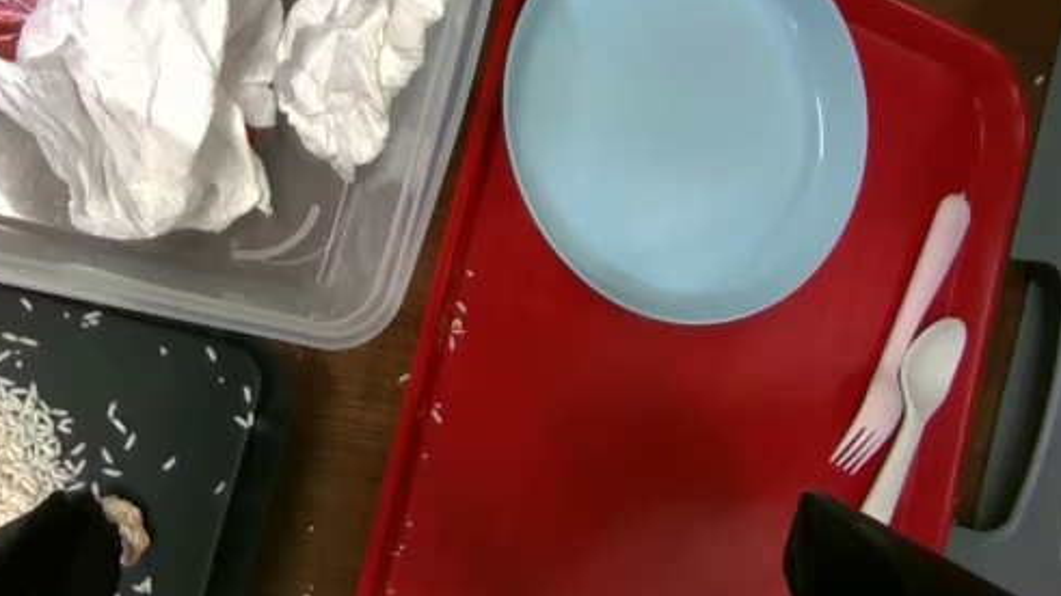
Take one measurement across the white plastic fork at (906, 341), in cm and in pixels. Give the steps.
Actual size ≈ 15.4 cm
Edges: (851, 470), (966, 202)
Size in pixels = √((966 - 851)² + (470 - 202)²) = 292 px
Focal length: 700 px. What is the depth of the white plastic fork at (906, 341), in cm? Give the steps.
Depth = focal length × actual size / size in pixels = 700 × 15.4 / 292 = 36.9 cm
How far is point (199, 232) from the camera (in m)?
0.268
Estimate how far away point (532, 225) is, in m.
0.309
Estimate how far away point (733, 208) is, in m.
0.335
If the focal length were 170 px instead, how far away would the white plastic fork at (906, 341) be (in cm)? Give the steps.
Depth = focal length × actual size / size in pixels = 170 × 15.4 / 292 = 9.0 cm
